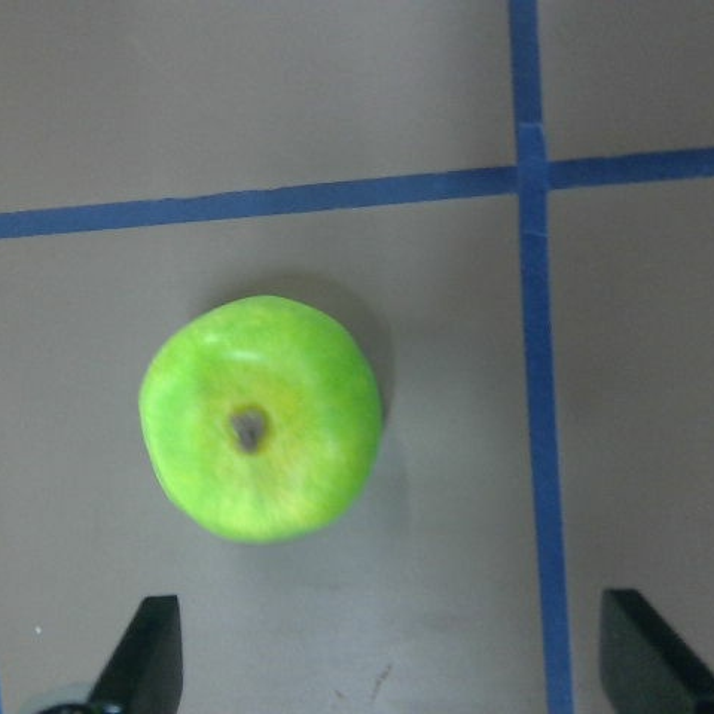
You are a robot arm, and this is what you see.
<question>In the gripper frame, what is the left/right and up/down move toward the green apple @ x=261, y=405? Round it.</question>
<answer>4 cm to the left / 4 cm up</answer>
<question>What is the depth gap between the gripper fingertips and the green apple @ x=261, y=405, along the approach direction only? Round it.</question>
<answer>6 cm</answer>
